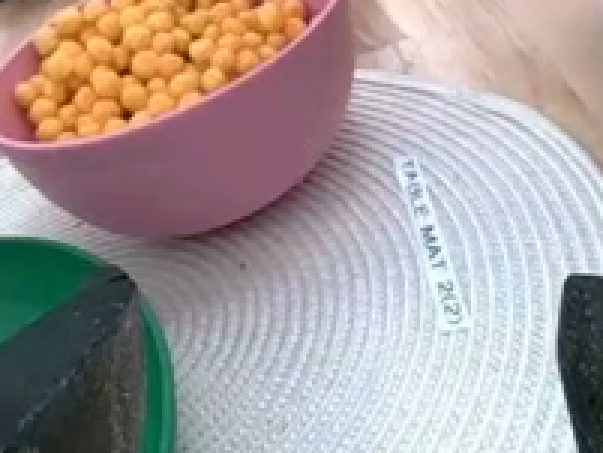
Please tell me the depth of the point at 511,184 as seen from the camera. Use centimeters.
I'd say 34.7 centimeters.
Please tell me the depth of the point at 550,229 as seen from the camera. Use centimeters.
I'd say 32.2 centimeters.
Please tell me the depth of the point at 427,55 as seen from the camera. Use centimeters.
I'd say 44.7 centimeters.
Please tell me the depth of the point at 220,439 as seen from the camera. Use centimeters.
I'd say 29.7 centimeters.
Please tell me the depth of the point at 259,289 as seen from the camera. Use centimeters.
I'd say 34.8 centimeters.
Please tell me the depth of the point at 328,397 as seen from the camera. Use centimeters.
I'd say 29.7 centimeters.
